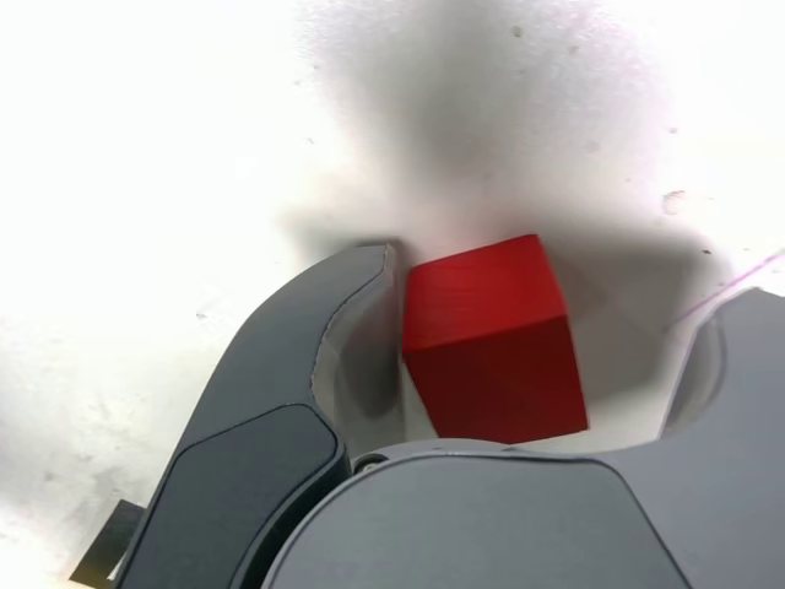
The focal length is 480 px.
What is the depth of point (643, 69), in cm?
11.4
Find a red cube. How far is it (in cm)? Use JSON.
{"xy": [492, 339], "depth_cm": 11.0}
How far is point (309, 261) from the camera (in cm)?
15.0
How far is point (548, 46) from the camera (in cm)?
11.3
